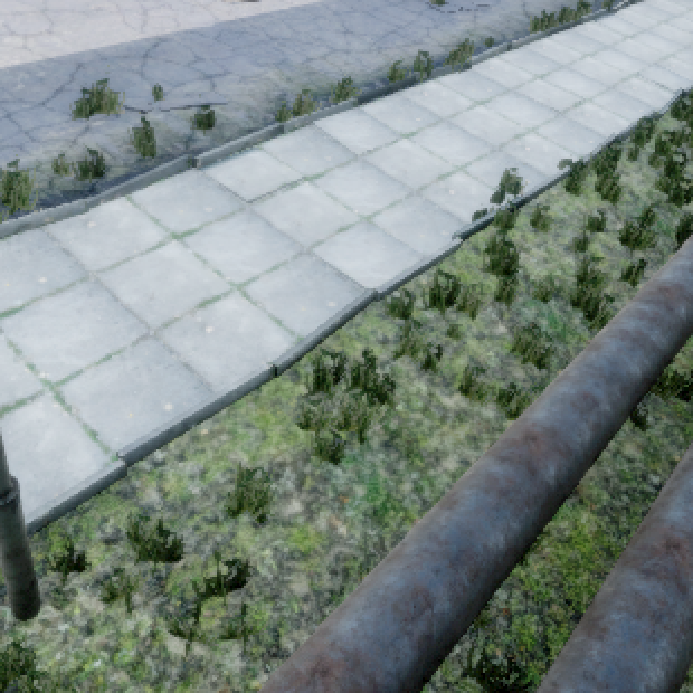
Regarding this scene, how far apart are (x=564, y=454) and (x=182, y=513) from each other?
282 cm

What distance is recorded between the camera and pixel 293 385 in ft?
21.8

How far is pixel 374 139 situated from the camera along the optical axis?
9.83 metres

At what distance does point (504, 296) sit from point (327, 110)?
4131 mm

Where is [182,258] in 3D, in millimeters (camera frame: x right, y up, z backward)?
(-1725, 976, -7569)

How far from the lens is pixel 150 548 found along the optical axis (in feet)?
17.3

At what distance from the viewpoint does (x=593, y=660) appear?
4.07 metres

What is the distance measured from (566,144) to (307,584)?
8.01 metres

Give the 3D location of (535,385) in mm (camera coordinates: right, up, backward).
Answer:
(1850, -331, -7087)

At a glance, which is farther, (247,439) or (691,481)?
(247,439)

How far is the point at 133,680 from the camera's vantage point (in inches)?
193

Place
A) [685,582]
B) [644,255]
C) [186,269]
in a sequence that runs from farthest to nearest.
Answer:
[644,255] > [186,269] > [685,582]

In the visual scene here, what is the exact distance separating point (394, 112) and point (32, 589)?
8060 millimetres

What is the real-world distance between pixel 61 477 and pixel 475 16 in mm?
12484

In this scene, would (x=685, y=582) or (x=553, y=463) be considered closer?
(x=685, y=582)

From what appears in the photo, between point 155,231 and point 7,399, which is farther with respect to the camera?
point 155,231

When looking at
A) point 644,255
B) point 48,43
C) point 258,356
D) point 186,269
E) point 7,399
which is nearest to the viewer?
point 7,399

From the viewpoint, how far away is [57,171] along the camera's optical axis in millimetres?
8174

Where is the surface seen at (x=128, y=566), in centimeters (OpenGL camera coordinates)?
(-149, -145, -536)

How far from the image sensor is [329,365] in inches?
270

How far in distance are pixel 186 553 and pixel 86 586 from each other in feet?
2.20

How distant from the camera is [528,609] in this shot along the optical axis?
5578mm

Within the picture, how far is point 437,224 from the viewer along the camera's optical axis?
8680 millimetres
